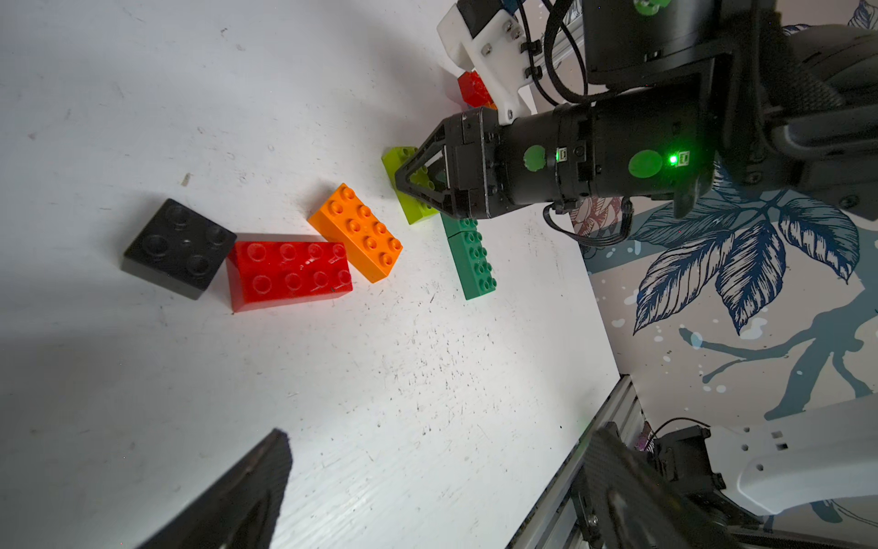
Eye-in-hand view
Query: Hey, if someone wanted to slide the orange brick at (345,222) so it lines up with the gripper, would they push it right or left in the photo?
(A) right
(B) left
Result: A
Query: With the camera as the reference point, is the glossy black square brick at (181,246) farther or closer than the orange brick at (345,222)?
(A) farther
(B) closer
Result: B
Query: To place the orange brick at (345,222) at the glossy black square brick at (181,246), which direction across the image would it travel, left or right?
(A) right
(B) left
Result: B
